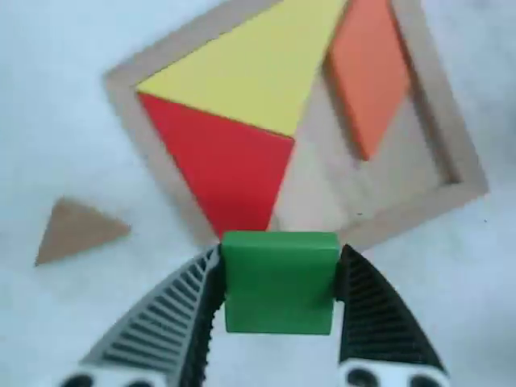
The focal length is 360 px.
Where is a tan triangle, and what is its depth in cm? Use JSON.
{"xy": [77, 229], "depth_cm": 16.7}
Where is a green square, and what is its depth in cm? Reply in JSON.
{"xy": [279, 282], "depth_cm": 12.0}
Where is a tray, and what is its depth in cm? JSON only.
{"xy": [456, 157], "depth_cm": 15.2}
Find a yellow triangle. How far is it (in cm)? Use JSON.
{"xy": [249, 68], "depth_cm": 14.5}
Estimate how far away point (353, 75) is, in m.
0.144
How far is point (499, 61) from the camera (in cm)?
15.1
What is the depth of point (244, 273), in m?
0.119
